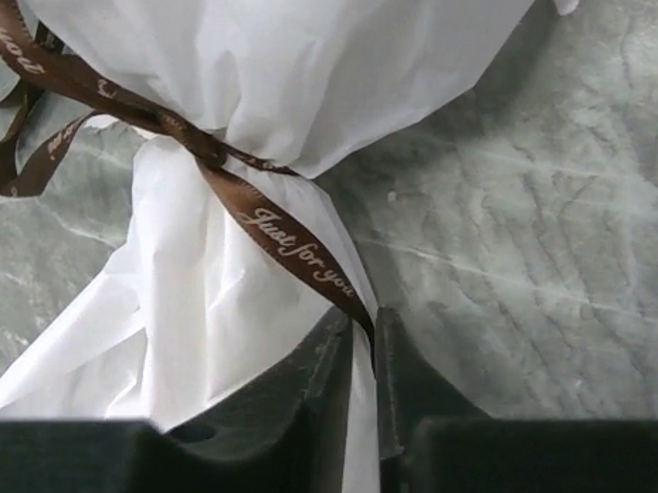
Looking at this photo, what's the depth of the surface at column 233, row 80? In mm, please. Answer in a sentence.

The camera sees the surface at column 233, row 80 at a depth of 113 millimetres.

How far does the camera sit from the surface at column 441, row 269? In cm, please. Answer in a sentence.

The camera sees the surface at column 441, row 269 at a depth of 15.3 centimetres.

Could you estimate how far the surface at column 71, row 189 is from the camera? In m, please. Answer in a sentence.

Relative to the camera, the surface at column 71, row 189 sits at a depth of 0.216 metres.

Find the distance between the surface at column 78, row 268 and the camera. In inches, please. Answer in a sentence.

Relative to the camera, the surface at column 78, row 268 sits at a depth of 8.7 inches.

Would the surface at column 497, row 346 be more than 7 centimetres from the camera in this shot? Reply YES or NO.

YES

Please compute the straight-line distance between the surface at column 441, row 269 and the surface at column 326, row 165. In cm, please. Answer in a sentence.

Measured in 3D, the distance from the surface at column 441, row 269 to the surface at column 326, row 165 is 4.3 centimetres.

